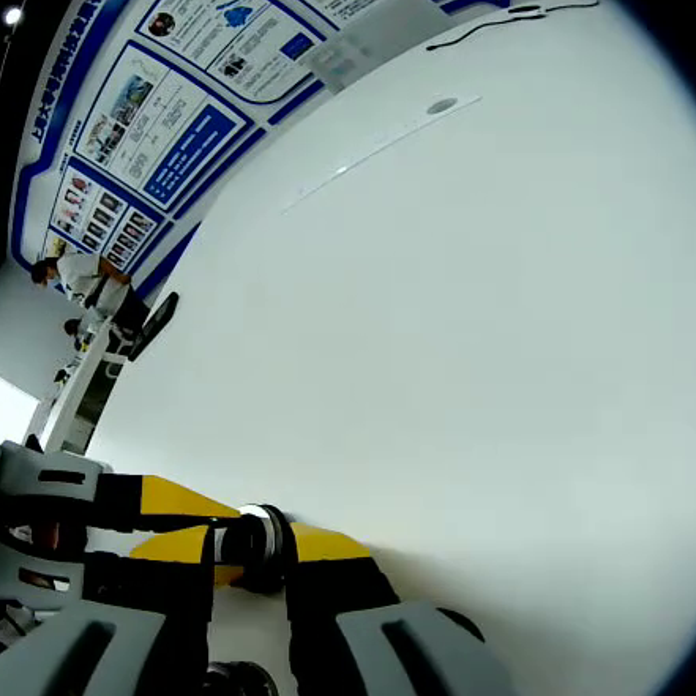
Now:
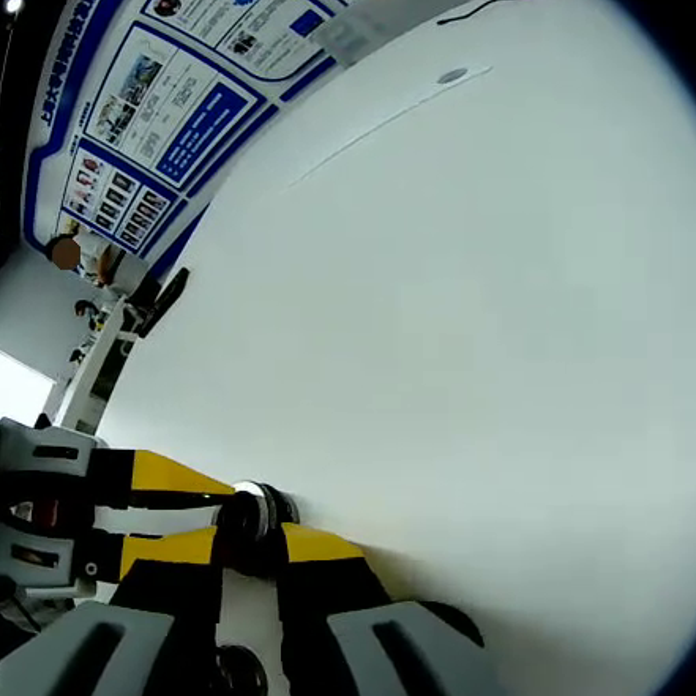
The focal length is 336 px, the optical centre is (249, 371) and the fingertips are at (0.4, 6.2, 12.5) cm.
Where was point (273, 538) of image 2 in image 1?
[280, 556]
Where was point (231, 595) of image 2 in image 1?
[238, 611]
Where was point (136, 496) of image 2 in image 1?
[144, 520]
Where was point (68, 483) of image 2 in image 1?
[75, 507]
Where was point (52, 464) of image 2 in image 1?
[58, 488]
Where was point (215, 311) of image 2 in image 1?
[208, 334]
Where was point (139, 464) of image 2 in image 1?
[147, 489]
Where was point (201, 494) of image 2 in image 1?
[209, 518]
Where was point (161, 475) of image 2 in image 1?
[170, 500]
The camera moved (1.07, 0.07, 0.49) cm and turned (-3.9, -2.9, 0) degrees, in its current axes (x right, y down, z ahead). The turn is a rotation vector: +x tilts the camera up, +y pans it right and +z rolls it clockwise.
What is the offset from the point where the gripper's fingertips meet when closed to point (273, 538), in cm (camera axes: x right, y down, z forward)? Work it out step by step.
Same point in image 1: (280, 556)
Lens distortion: too large to triangulate
Estimated depth ≈ 11.9 cm
Right of the camera ≈ 0.9 cm
Down from the camera ≈ 6.5 cm
Offset = (right, down, depth) - fingertips = (0.9, 6.5, 11.9) - (0.4, 6.2, 12.5) = (0.5, 0.3, -0.6) cm
Between the fingers? yes
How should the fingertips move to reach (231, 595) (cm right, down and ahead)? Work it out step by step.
Same point in image 1: (238, 611)
Lens distortion: large, but it mostly cancels out here
Without the rotation = (238, 611) rotated by (3.9, 2.9, 0) degrees = (255, 578)
Parallax in x = 255 - 231 = 24 px
Pixels from centre = 255 - 249 = 6 px
Depth = (focal length × move right - pixels from centre × move ahead) / parallax = (336 × 1.07 - 6 × 0.49) / 24 = (359.52 - 2.94) / 24 = 356.58 / 24 = 14.9 cm
Right of the camera ≈ -1.0 cm
Down from the camera ≈ 11.9 cm
Offset = (right, down, depth) - fingertips = (-1.0, 11.9, 14.9) - (0.4, 6.2, 12.5) = (-1.4, 5.7, 2.4) cm
Between the fingers? no
